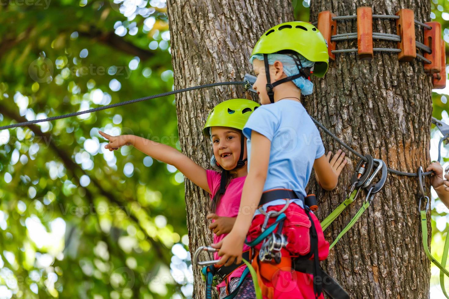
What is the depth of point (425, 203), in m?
6.066
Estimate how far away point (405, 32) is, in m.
6.336
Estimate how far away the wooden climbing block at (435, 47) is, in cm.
655.9
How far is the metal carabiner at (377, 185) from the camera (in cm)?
590.2
